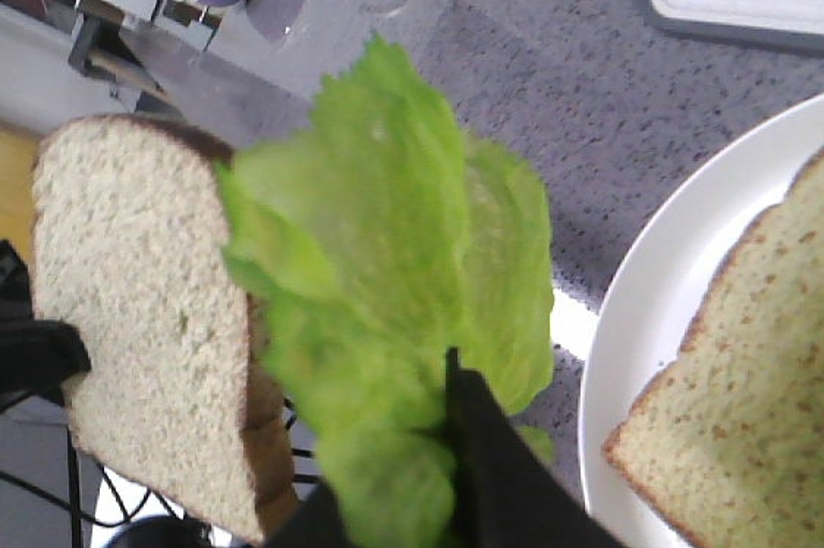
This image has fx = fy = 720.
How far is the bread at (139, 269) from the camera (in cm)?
25.2
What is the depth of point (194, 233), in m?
0.231
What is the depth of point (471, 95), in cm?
41.8
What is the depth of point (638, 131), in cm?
30.5
